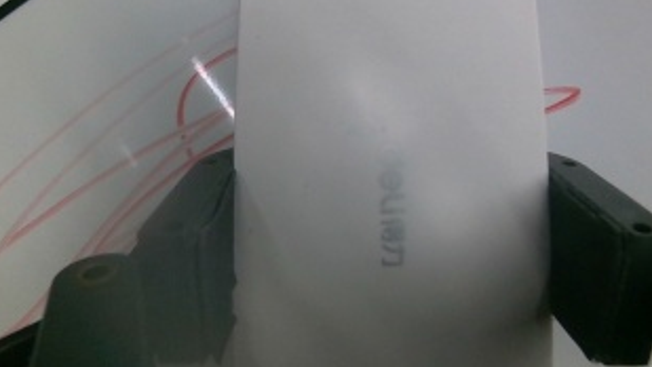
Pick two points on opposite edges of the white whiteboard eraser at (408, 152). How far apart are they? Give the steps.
Real size ≈ 5.8 cm
Endpoints: (237, 152), (545, 152)
Size in pixels = 545 − 237 = 308 px
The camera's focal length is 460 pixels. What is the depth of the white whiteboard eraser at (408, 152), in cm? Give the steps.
Distance from the camera = focal length × real size / size in pixels = 460 × 5.8 / 308 = 8.7 cm
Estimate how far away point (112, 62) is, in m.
0.121
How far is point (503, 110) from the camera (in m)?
0.086
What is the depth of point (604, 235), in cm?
7.0
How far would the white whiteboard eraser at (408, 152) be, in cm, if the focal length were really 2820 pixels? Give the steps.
Distance from the camera = focal length × real size / size in pixels = 2820 × 5.8 / 308 = 53.1 cm
